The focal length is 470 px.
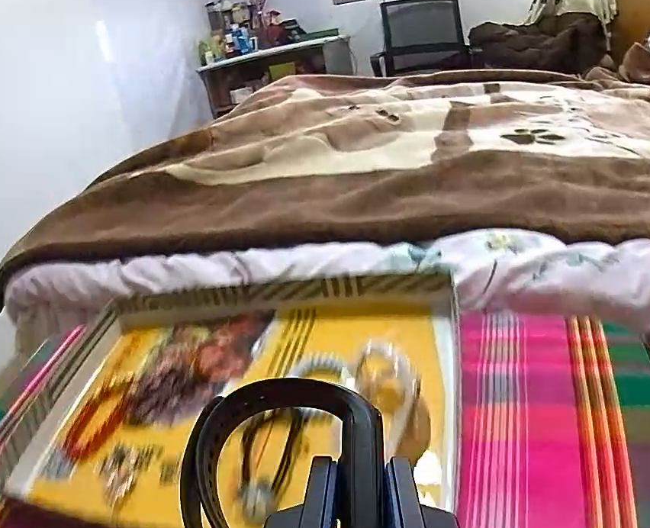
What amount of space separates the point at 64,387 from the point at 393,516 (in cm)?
36.7

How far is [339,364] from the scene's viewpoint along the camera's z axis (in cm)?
31.9

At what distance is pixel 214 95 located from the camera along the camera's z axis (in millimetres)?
2494

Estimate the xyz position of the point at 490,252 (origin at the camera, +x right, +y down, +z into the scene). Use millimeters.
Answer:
(190, -18, 520)

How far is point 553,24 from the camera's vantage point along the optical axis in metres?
1.975

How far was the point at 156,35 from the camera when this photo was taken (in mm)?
2063

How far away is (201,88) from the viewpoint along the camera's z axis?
2.422 meters

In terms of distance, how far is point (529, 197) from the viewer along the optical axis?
64.5cm

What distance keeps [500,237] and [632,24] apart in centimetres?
201.4

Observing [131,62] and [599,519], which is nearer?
[599,519]

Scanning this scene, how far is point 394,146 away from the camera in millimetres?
928

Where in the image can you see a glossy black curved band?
(284, 453)

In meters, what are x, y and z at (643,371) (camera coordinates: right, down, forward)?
(0.221, 0.065, 0.265)

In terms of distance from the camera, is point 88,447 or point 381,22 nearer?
point 88,447

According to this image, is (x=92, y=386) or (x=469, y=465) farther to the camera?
(x=92, y=386)

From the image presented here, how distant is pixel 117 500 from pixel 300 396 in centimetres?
20.6

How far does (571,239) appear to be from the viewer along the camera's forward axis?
0.542 meters

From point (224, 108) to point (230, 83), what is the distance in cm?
16.2
